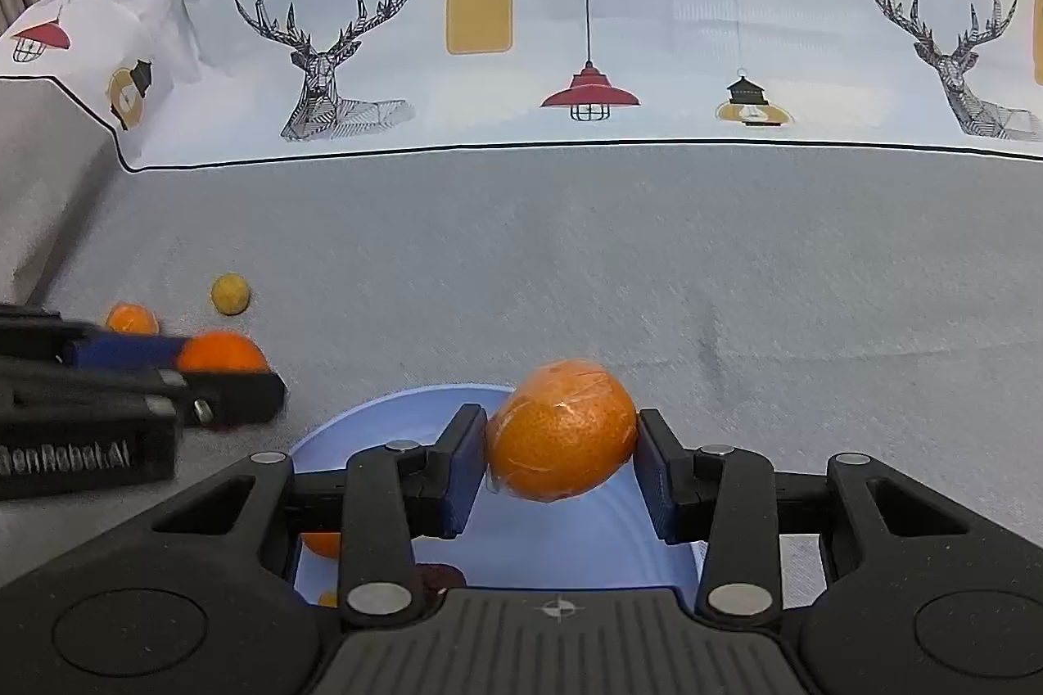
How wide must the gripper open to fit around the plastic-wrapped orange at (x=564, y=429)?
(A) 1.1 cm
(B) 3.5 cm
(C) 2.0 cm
B
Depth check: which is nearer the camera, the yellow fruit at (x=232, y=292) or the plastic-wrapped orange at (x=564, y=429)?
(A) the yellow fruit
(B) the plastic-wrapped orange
B
